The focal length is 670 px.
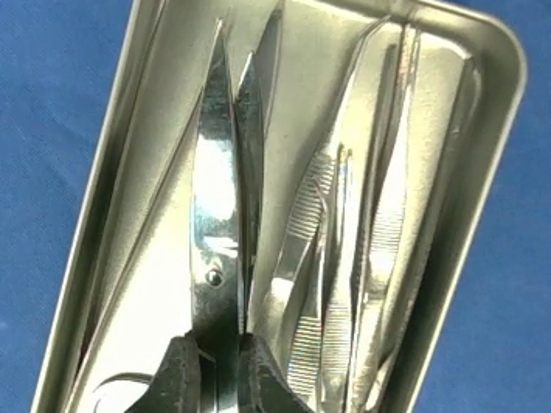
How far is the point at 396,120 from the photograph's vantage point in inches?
6.89

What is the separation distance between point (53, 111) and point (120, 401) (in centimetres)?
8.2

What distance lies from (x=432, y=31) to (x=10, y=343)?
0.139 m

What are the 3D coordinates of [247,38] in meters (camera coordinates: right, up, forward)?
(-0.007, 0.042, 0.174)

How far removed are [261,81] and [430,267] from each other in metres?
0.065

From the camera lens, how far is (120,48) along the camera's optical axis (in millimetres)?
174

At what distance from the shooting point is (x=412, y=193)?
17.7 cm

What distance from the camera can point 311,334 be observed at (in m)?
0.177

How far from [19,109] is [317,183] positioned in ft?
0.264

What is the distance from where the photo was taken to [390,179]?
0.176 meters

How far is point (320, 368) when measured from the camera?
17.7 centimetres

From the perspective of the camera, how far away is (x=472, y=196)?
17.2 centimetres

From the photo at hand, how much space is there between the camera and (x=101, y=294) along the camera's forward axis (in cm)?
18.1

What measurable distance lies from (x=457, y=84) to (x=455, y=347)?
0.225ft

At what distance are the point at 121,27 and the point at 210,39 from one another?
23 mm

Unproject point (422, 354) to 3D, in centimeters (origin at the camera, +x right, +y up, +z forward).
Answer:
(3.8, -3.9, 17.5)

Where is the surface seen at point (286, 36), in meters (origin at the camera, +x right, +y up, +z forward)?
(0.002, 0.042, 0.174)

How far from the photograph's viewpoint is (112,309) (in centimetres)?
18.2
